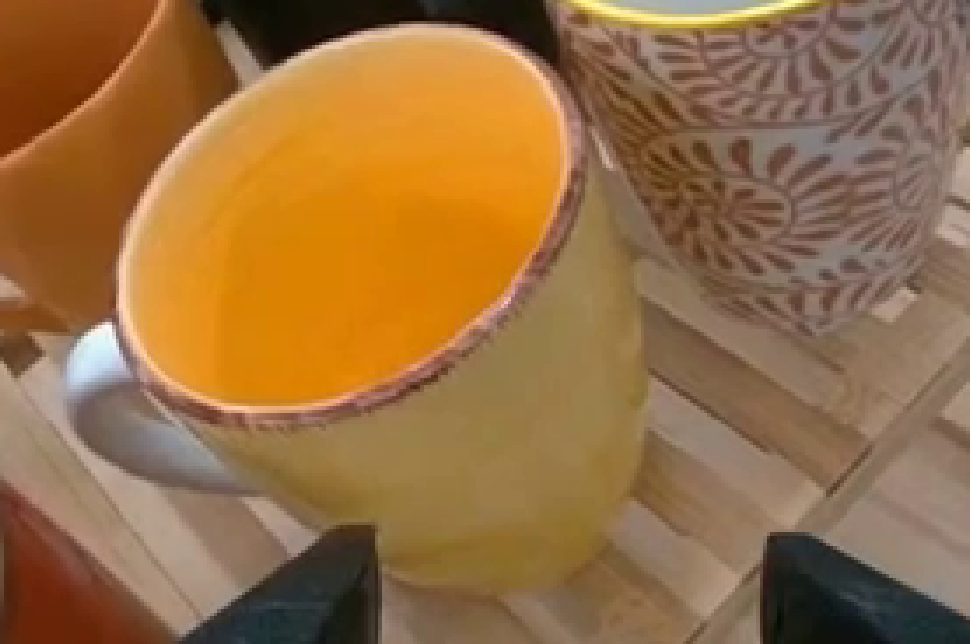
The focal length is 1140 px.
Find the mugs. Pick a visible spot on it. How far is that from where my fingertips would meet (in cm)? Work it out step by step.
Where the fingertips would meet: at (567, 580), depth ≈ 10.9 cm
Mugs: at (355, 313), depth ≈ 24.1 cm
Forward = object depth − fingertip depth = 24.1 − 10.9 = 13.2 cm
Right of the fingertips ≈ -3.2 cm
Down from the fingertips ≈ -3.4 cm
Distance = √(forward² + right² + down²) = √(13.2² + (-3.2)² + (-3.4)²) = 14.0 cm
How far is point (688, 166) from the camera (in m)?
0.221
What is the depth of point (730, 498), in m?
0.263
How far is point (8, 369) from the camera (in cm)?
36.4
